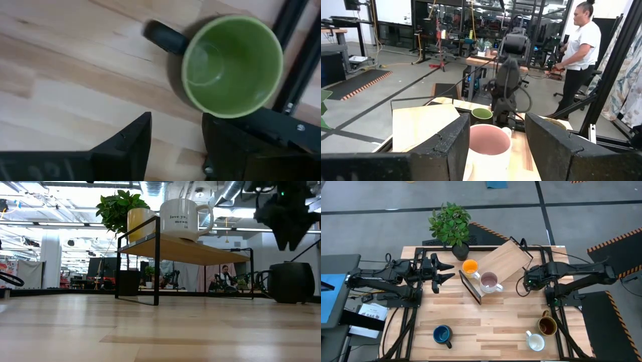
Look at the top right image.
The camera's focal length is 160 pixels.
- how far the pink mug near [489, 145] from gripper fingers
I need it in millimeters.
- Roughly 267 millimeters.
